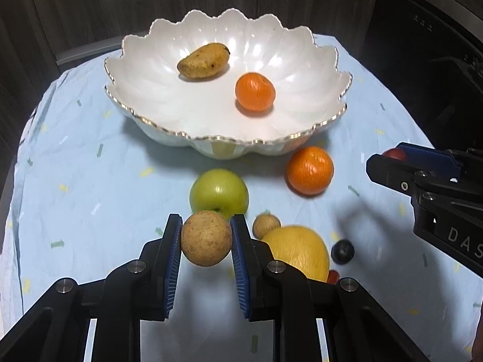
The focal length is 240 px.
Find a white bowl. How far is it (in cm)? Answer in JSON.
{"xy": [179, 111], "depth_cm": 27.9}
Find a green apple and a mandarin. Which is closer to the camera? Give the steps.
Green apple: pixel (218, 190), depth ≈ 17.5 cm
Mandarin: pixel (310, 167), depth ≈ 19.8 cm
Depths: 17.5 < 19.8
Answer: green apple
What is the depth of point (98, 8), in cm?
47.8
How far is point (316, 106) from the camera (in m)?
0.256
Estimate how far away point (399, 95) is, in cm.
55.0
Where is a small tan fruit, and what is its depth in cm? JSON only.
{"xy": [205, 236], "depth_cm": 10.2}
